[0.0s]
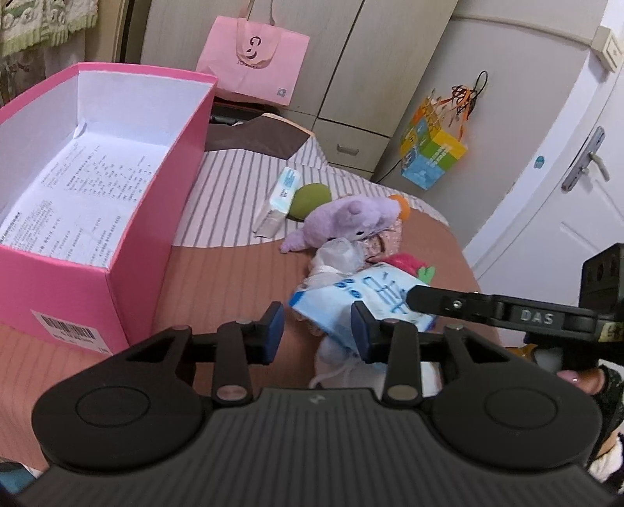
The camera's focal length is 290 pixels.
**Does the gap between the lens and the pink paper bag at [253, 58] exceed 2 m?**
No

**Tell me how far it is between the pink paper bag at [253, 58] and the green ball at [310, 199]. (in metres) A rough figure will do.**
0.69

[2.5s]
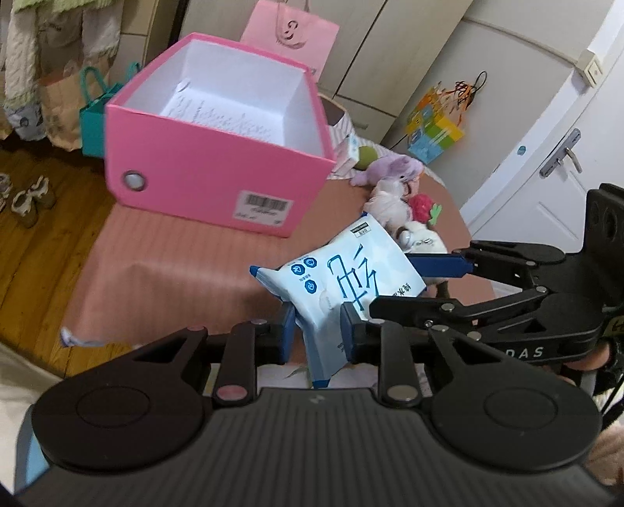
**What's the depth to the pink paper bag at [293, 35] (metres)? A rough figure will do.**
0.83

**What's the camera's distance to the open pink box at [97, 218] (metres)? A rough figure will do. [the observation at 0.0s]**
0.22

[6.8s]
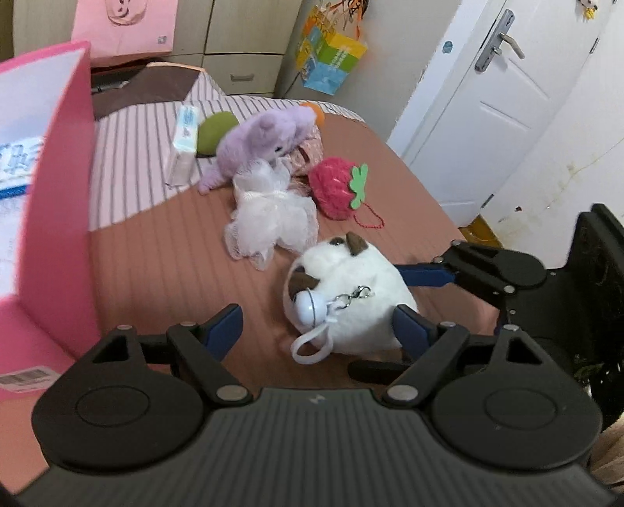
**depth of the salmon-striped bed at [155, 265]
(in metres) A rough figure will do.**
0.19

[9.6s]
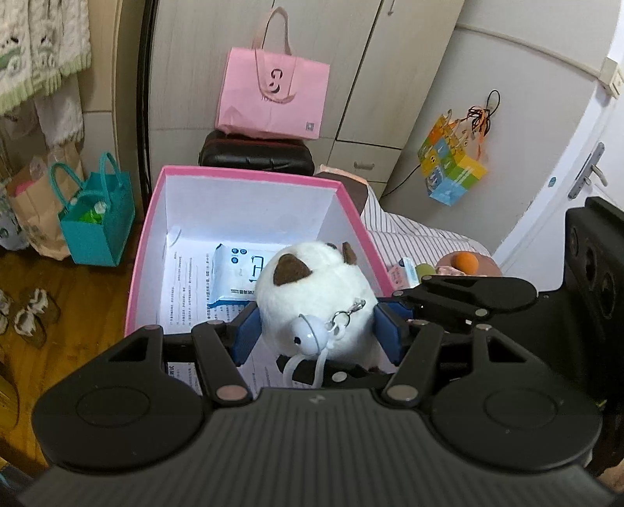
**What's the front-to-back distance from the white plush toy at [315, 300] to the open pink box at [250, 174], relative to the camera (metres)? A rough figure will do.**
0.17

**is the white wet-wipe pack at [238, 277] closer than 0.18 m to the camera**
No

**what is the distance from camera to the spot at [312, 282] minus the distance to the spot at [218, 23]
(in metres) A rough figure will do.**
-0.51

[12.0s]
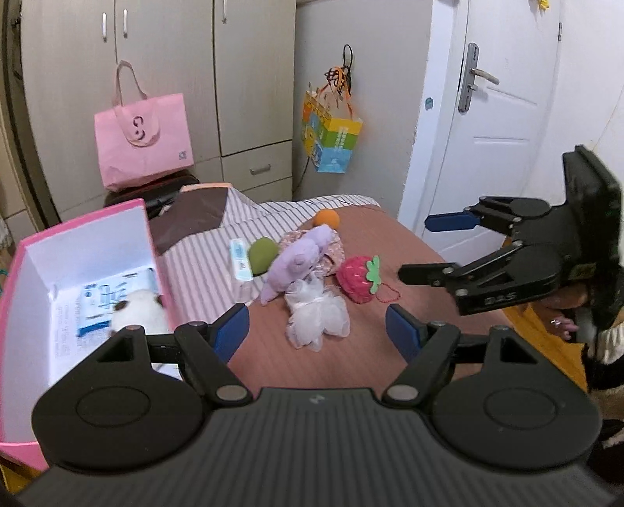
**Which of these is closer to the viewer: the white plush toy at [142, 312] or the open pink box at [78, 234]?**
white plush toy

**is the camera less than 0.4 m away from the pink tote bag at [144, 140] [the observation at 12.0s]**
No

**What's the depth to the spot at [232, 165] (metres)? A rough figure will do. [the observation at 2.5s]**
0.23

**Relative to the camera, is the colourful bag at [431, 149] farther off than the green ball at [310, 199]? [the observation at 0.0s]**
Yes

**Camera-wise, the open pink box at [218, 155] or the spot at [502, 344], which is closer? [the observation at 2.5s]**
spot at [502, 344]

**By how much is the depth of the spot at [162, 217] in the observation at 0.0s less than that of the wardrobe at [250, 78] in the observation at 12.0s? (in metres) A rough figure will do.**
0.80

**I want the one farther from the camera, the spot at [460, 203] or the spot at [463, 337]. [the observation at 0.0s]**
spot at [460, 203]

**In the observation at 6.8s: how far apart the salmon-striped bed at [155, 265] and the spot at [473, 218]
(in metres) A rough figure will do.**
1.65

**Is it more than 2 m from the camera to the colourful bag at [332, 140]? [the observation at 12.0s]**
No

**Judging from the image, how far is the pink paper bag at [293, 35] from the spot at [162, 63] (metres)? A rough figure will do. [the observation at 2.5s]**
0.77

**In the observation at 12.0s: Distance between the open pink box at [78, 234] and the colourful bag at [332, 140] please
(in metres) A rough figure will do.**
0.73

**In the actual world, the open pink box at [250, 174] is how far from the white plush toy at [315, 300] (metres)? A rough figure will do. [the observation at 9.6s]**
0.21

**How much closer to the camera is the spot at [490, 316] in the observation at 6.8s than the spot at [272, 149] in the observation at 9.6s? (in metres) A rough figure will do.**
0.59

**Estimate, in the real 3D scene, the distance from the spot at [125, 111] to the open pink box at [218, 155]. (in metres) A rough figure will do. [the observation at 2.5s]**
0.09

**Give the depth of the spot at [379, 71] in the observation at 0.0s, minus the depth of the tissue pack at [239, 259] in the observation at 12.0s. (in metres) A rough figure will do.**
0.59

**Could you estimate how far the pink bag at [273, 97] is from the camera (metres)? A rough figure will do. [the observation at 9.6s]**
0.78

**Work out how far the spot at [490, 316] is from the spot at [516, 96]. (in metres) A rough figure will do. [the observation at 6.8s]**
0.93

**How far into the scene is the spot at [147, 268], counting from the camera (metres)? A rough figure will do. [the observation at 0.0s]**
0.16

